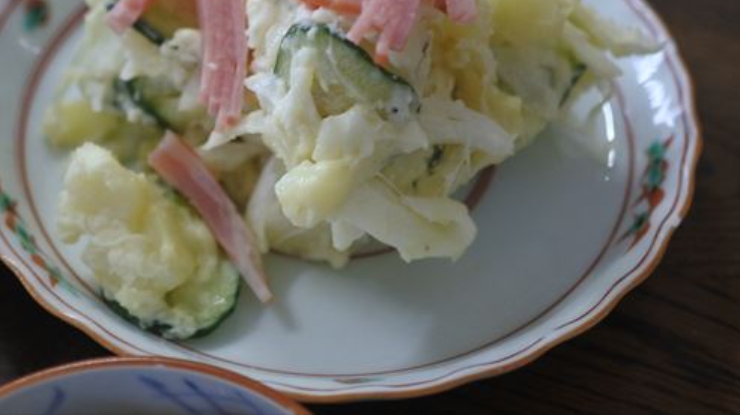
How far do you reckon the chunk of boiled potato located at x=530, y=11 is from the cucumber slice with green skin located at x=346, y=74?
6.0 cm
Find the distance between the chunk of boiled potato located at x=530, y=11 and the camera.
33.9 cm
